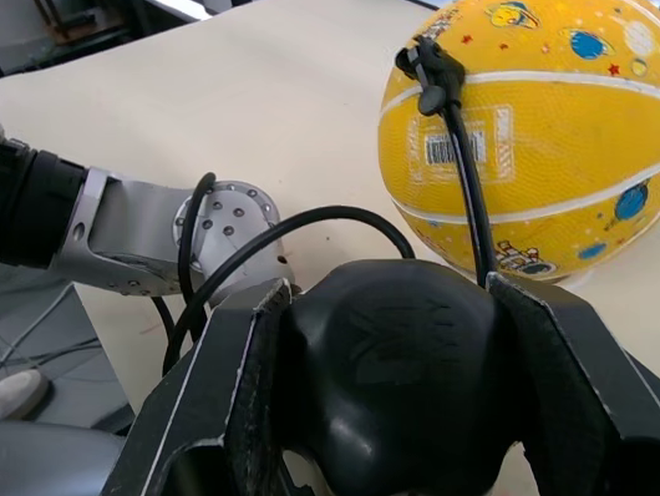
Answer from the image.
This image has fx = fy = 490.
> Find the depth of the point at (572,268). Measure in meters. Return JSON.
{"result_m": 0.254}
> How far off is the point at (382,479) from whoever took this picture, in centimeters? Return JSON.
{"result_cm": 6.6}
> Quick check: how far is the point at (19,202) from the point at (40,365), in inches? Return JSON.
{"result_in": 45.0}
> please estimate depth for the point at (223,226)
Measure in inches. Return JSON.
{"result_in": 10.1}
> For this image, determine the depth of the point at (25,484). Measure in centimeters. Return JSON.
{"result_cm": 36.9}
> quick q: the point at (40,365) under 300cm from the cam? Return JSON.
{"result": true}
